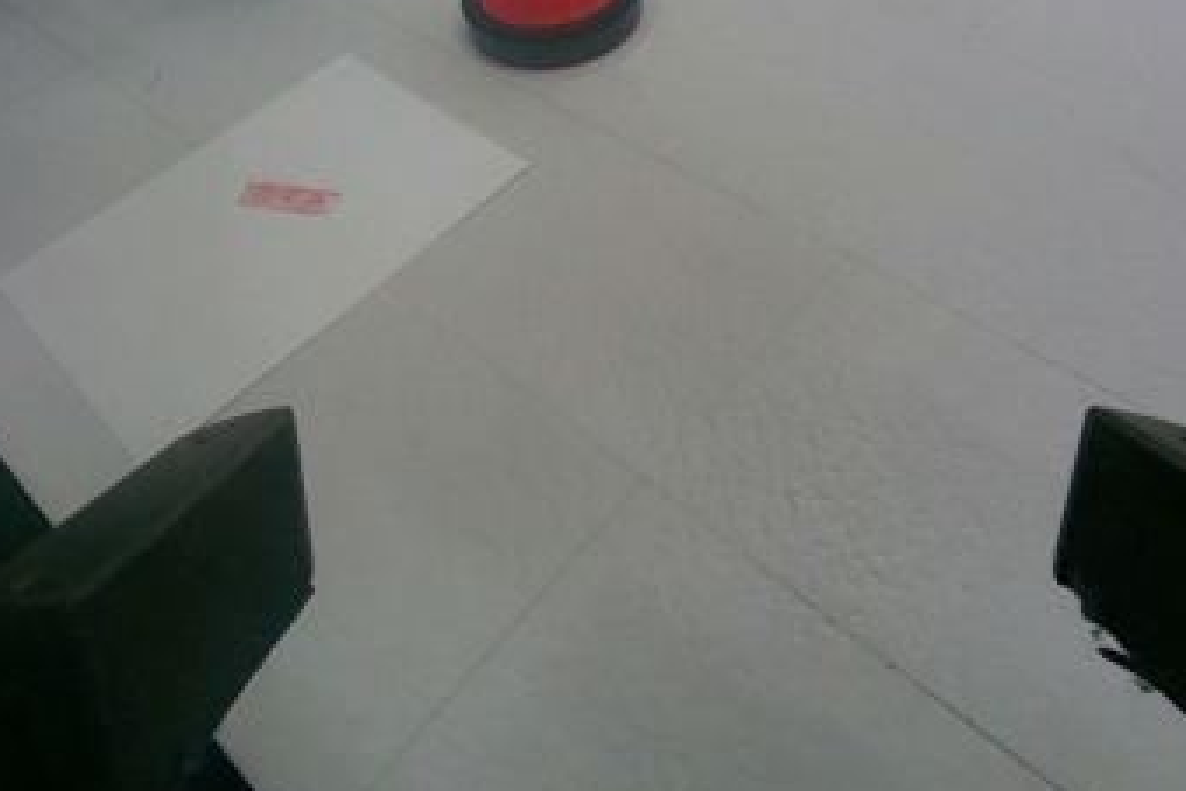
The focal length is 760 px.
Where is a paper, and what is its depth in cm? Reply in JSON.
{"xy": [218, 267], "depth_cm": 24.2}
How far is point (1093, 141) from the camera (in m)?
0.234
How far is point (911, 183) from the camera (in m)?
0.233
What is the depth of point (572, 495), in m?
0.189
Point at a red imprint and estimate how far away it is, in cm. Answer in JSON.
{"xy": [264, 194], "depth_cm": 25.8}
